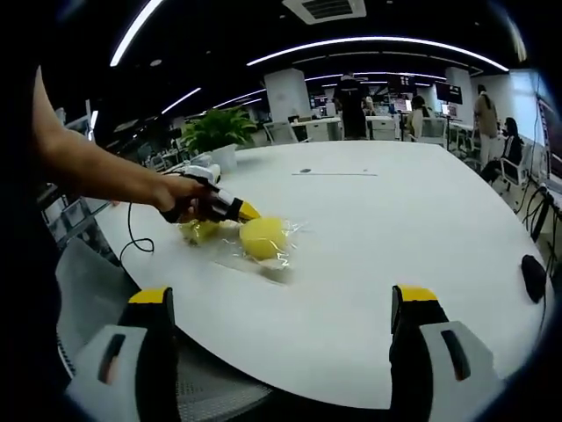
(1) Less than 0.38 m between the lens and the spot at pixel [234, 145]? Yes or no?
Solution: No
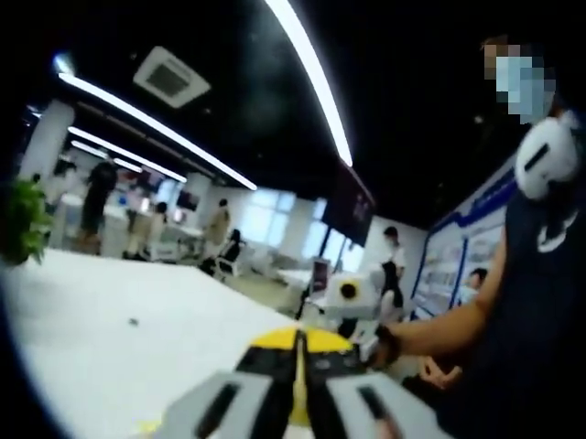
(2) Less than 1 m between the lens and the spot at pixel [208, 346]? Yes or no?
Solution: Yes
